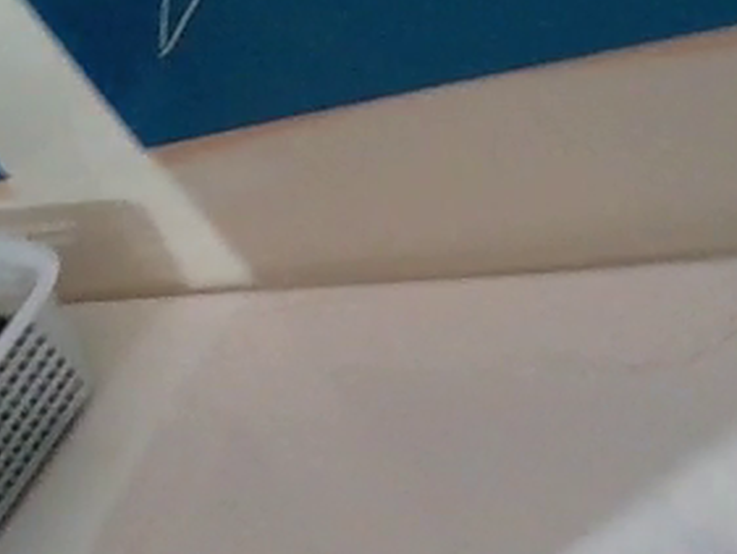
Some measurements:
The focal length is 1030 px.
What's the camera's distance to the surface at (129, 261) in centimeters? Leave out the unit.
74.2
What's the camera's distance to the surface at (588, 101) in centimeters? Leave out the unit.
52.2
What's the camera's distance to the surface at (371, 389) in centimeters? Leave out the unit.
60.0
What's the camera's distance to the surface at (124, 284) in centimeters? Leave out the unit.
76.4
